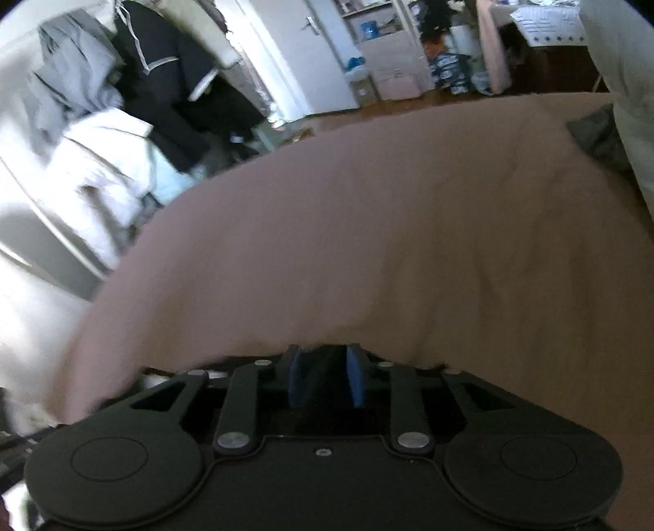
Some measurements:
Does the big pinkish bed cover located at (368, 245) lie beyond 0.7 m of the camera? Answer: No
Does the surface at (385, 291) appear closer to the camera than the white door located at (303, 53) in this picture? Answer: Yes
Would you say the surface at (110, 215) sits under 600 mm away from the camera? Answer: No
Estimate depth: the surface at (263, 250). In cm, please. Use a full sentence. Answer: The surface at (263, 250) has a depth from the camera of 41.2 cm.
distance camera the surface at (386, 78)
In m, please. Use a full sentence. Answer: The distance from the camera to the surface at (386, 78) is 2.224 m.
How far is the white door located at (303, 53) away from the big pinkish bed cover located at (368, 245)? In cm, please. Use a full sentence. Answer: In the real scene, the white door located at (303, 53) and the big pinkish bed cover located at (368, 245) are separated by 300.7 cm, point to point.
